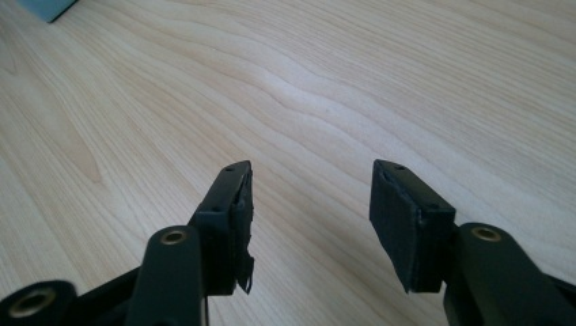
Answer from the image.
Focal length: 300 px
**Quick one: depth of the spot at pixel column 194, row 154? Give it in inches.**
6.8 inches.

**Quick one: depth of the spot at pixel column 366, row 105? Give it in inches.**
6.4 inches.

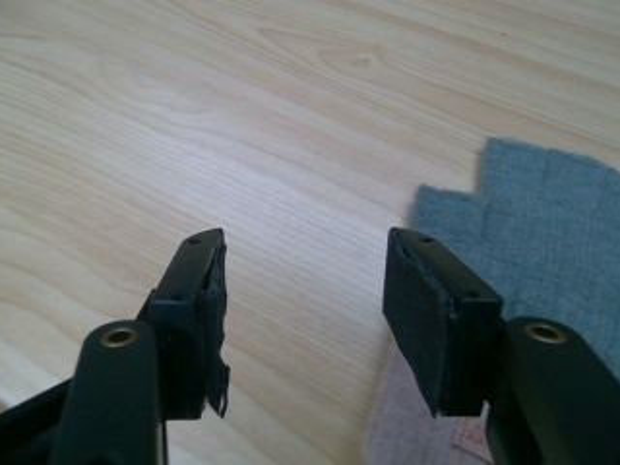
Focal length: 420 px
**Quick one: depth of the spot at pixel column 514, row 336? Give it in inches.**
2.7 inches.

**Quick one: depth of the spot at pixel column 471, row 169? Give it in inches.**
7.8 inches.

